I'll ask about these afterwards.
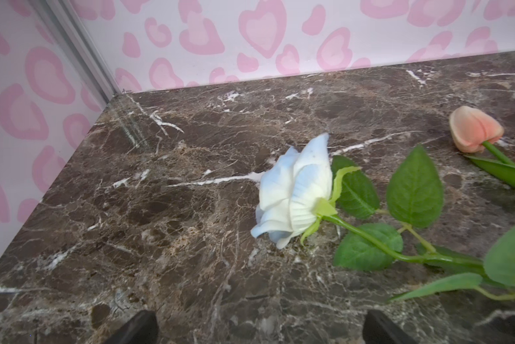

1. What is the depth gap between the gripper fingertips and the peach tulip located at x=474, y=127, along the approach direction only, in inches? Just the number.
5.9
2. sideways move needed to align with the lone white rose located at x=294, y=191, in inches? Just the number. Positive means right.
1.0
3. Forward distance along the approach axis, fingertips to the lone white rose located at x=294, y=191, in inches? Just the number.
3.2
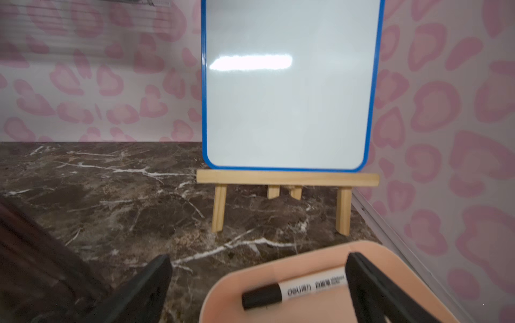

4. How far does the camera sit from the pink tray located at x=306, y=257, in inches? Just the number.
7.2
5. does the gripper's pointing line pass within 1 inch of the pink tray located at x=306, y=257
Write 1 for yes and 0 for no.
0
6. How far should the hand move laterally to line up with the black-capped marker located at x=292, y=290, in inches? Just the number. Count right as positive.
1.4
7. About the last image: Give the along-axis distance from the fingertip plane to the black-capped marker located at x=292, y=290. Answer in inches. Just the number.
1.8
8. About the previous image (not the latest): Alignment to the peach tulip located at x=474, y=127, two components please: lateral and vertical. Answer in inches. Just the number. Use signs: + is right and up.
[8.0, 1.9]
